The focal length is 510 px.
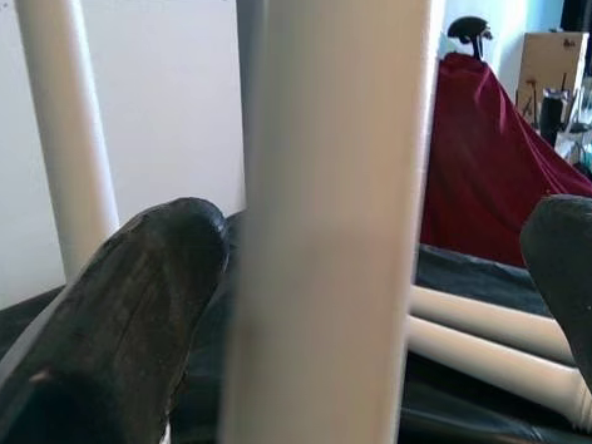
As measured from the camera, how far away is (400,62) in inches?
3.43

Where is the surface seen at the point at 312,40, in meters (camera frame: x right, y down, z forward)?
(0.003, -0.032, 0.088)

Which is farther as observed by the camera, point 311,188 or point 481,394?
point 481,394

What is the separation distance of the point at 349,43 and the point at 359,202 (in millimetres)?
28

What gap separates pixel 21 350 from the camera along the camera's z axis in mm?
61

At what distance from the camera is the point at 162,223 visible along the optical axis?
80 millimetres

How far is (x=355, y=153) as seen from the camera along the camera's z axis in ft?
0.292

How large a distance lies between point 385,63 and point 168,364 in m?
0.059

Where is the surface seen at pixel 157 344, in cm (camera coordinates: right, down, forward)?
(-1.9, 1.7, 7.2)

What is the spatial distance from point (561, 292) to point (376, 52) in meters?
0.052

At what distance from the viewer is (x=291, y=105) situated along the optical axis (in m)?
0.092

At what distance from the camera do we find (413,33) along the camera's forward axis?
3.43 inches

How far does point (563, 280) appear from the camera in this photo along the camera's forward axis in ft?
0.270

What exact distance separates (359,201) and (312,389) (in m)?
0.035

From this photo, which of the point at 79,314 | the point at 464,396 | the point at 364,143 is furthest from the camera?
the point at 464,396

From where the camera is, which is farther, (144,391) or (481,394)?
(481,394)

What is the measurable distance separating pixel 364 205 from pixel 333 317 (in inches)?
0.83

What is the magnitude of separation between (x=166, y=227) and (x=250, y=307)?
0.087 ft

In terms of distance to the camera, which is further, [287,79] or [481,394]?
[481,394]

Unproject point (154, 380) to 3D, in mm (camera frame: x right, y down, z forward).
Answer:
(-19, 21, 71)

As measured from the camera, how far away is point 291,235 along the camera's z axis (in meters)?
0.093

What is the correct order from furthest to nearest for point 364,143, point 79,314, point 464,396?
1. point 464,396
2. point 364,143
3. point 79,314

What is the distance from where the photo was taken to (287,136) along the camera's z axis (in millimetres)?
93
